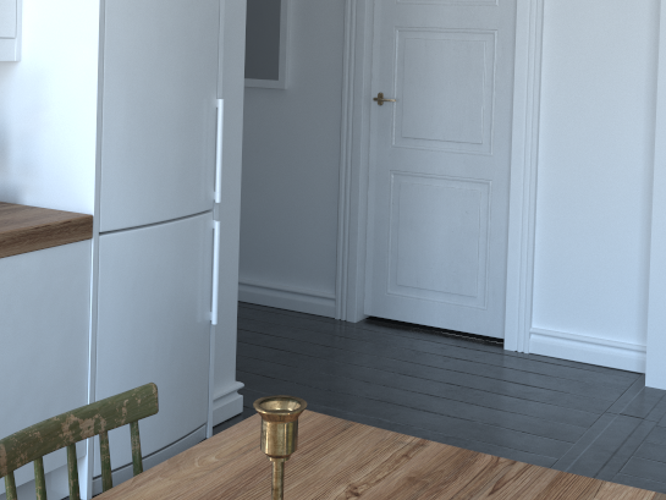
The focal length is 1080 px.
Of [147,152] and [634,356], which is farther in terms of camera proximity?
[634,356]

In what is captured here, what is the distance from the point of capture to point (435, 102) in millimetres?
5204

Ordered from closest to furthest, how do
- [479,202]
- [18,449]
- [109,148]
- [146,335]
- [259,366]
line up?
[18,449]
[109,148]
[146,335]
[259,366]
[479,202]

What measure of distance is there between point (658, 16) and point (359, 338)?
2.05 meters

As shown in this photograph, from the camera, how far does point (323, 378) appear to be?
15.4 feet

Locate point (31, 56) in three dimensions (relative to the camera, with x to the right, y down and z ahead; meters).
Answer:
(-0.95, -0.60, 3.37)

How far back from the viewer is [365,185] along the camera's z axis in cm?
546

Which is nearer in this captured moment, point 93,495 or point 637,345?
point 93,495

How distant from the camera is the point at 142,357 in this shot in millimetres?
3592

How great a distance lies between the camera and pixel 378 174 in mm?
5431

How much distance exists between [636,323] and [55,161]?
2.70m

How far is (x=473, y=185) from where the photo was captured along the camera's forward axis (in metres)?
5.18

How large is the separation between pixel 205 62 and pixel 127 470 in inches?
52.7

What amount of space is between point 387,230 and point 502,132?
2.63 ft

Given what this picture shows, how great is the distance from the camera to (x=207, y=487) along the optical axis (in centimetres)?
184

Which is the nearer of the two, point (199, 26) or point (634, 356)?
point (199, 26)

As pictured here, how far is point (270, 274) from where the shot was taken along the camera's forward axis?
5799mm

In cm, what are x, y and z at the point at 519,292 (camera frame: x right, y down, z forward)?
(87, 19, 506)

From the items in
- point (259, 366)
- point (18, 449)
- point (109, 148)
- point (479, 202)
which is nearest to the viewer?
point (18, 449)

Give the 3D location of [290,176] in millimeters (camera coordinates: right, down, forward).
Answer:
(-223, -382, 5643)

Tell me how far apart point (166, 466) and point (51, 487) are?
169 centimetres

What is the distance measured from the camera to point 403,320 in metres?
5.49

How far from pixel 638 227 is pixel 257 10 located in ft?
7.38
